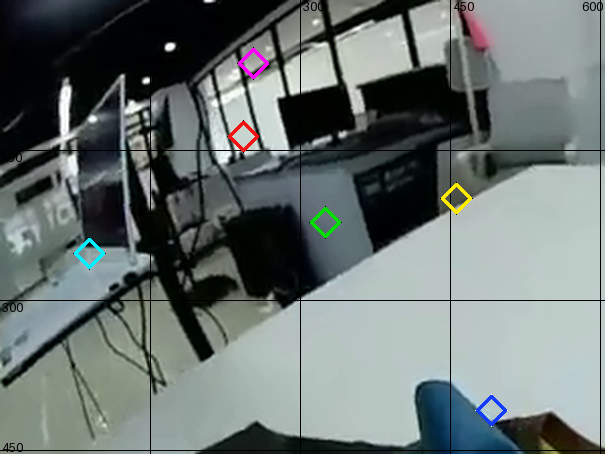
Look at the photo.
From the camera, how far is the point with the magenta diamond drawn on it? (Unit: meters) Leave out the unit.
5.57
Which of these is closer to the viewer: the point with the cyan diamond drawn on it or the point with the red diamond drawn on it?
point with the cyan diamond drawn on it
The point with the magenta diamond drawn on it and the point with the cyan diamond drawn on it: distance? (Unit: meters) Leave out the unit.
5.35
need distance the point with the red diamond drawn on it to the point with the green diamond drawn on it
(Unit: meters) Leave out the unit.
4.26
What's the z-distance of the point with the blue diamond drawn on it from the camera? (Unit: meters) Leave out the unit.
0.26
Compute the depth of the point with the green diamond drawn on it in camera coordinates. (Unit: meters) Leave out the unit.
2.31
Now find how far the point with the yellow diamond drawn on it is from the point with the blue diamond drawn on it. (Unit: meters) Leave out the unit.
2.04
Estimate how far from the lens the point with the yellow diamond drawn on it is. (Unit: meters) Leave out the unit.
2.16
